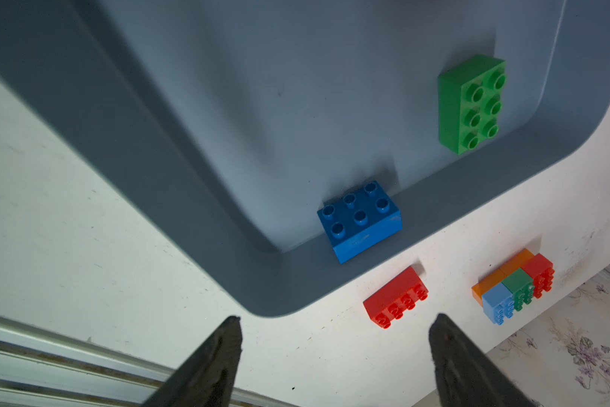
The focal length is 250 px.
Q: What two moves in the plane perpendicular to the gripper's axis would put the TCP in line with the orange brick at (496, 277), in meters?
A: right 0.221 meters, down 0.181 meters
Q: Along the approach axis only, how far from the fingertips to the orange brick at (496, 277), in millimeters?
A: roughly 198 millimeters
